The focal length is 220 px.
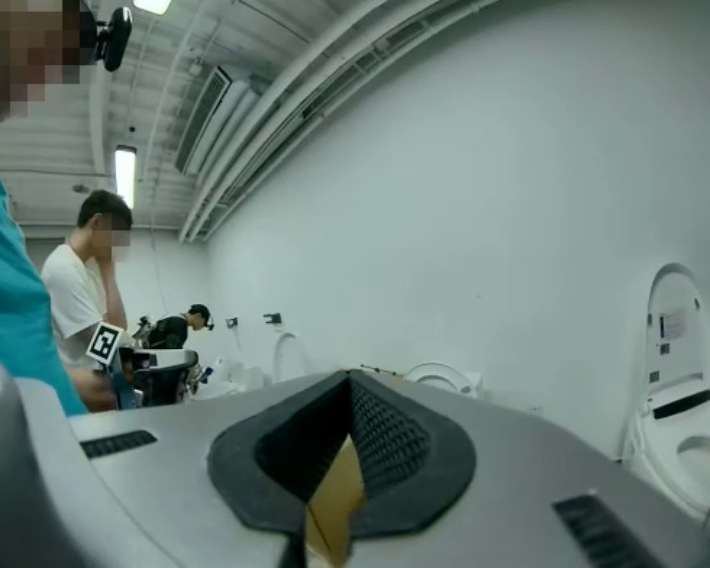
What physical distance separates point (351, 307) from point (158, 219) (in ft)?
11.833

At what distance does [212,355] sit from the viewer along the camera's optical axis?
3.277 meters

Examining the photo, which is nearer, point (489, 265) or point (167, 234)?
point (489, 265)

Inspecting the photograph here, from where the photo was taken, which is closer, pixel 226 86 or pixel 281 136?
pixel 226 86

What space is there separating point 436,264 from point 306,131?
1.447 meters

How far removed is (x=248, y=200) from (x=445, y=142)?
2249 mm

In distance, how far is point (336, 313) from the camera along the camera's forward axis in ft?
5.125

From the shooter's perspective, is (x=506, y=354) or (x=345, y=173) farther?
(x=345, y=173)

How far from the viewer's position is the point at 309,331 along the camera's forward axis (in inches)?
70.03

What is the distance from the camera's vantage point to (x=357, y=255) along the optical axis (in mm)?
1407

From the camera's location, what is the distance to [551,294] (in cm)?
77.0

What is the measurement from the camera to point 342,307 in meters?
1.519

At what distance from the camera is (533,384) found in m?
0.826

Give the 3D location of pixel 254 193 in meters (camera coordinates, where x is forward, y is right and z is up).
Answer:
(2.235, -1.163, 1.032)

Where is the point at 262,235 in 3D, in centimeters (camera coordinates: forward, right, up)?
(214.2, -96.9, 50.2)

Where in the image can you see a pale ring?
(438, 373)

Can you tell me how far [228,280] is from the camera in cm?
284.6

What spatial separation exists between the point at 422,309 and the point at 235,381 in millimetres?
2124
